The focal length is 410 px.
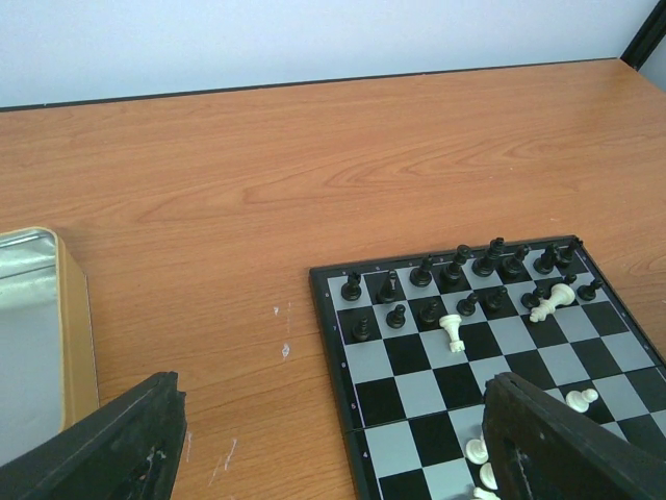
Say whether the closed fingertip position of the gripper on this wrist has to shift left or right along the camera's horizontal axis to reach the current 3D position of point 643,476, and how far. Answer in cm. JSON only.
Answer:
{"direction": "right", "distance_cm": 4.0}

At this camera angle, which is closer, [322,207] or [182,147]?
[322,207]

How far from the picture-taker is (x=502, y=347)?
33.5cm

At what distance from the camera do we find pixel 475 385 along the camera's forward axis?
12.31 inches

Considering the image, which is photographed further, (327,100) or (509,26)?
(509,26)

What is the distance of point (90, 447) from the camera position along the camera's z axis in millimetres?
64

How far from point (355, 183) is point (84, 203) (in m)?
0.284

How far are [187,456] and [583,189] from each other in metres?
0.505

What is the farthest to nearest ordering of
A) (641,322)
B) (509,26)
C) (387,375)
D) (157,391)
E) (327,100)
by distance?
(509,26) > (327,100) > (641,322) > (387,375) > (157,391)

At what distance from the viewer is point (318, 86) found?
1.878 feet

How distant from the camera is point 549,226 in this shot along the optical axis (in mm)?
446

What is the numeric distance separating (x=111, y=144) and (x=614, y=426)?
1.825ft

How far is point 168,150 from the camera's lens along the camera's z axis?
0.469 metres

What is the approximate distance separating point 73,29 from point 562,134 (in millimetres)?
633

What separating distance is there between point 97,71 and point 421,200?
44.2 cm

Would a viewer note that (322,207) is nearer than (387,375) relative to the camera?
No

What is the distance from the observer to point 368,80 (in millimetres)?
593

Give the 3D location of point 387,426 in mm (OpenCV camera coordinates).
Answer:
(41, 125, 290)

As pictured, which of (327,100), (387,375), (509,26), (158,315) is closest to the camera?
(387,375)

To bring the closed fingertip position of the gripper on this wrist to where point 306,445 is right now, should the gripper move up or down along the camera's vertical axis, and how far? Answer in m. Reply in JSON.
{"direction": "down", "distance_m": 0.106}

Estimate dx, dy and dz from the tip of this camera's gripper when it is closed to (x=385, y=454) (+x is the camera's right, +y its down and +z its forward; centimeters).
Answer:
(3.7, 10.5, 18.4)

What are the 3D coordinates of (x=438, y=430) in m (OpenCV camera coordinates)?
(0.078, 0.129, 0.291)

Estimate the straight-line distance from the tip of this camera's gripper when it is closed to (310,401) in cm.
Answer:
23.2

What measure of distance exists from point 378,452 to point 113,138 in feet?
1.444

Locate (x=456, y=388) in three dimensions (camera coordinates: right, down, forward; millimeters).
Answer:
(97, 105, 311)

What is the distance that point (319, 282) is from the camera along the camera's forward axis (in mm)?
359

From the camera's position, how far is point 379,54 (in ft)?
2.004
